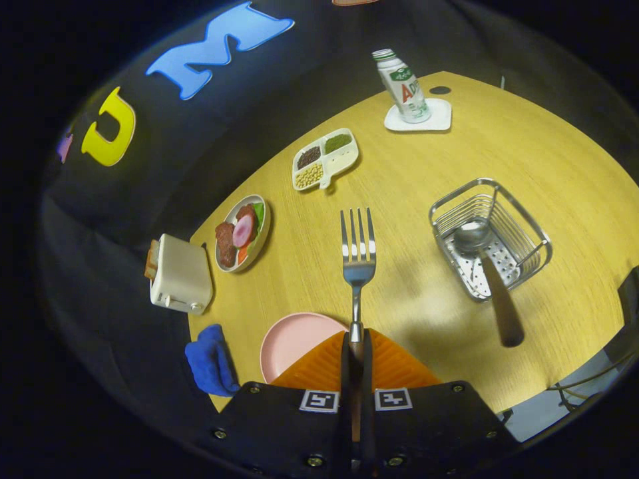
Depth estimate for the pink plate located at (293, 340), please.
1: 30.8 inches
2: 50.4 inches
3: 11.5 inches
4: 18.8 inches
3
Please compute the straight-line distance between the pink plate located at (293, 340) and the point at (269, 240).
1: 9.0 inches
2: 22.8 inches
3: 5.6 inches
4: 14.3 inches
1
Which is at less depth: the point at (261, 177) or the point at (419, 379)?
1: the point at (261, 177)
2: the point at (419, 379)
2
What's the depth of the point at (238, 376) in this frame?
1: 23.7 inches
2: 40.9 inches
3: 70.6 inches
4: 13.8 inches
4
